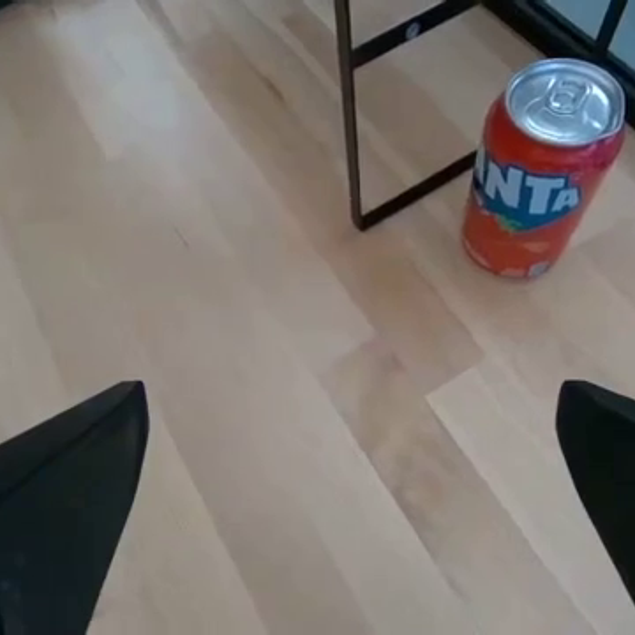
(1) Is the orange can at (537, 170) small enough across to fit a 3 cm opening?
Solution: no
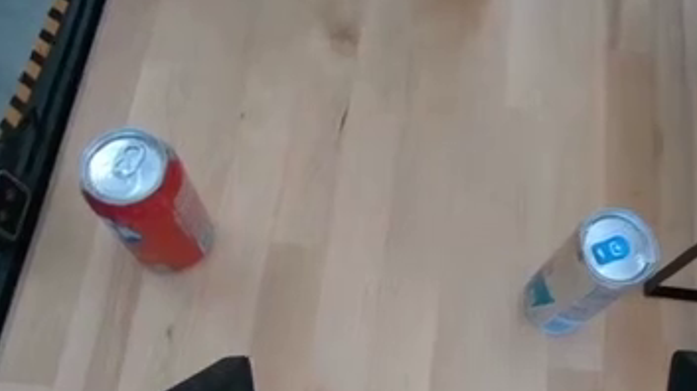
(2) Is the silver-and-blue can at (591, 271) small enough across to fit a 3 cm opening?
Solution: no
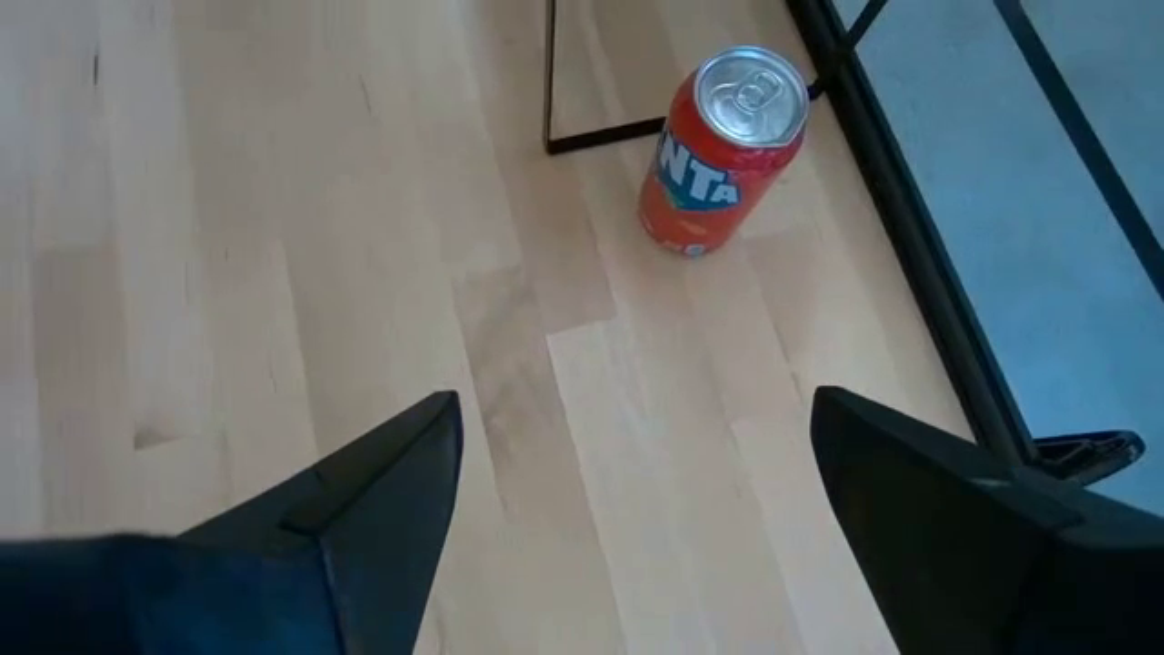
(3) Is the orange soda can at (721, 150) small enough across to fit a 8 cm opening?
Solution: yes
